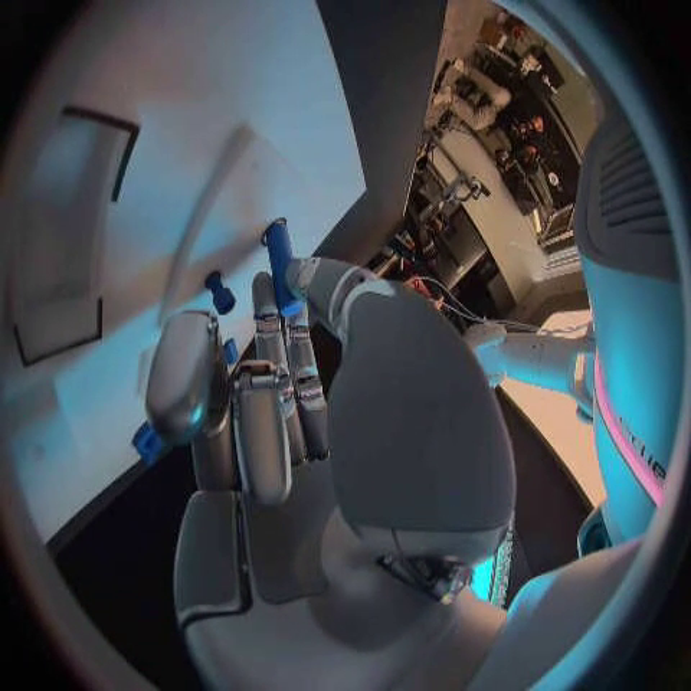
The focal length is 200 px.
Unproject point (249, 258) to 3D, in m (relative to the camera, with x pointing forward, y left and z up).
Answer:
(0.126, 0.066, 0.050)

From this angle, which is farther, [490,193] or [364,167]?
[490,193]

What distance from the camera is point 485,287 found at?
2.266m

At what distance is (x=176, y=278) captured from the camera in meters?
0.081

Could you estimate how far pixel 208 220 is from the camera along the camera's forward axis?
0.074m

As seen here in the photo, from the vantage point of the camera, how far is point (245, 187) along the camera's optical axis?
0.264ft

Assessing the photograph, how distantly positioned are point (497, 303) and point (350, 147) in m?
3.104

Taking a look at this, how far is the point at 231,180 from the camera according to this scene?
0.231ft

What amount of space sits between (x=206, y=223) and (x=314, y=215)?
10.6 cm

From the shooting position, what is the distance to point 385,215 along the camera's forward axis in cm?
34.4

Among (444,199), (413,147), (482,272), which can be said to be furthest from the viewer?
(482,272)

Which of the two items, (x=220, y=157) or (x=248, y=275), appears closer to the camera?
(x=220, y=157)

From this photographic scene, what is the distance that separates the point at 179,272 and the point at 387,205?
33.5 cm

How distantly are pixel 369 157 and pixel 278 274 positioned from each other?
13.0cm

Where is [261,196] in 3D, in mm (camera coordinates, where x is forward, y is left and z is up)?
(94, 46, 68)

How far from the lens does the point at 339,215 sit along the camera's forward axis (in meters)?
0.201

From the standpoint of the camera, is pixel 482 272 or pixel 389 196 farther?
pixel 482 272

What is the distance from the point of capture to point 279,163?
0.088 metres

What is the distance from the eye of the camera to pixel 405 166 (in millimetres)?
227

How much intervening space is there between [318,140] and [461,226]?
4.975 feet

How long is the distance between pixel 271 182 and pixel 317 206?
0.067 m

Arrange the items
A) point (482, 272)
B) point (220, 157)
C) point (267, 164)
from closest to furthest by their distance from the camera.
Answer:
point (220, 157) → point (267, 164) → point (482, 272)

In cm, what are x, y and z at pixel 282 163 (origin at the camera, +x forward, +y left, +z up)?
(8.9, 3.3, 8.2)
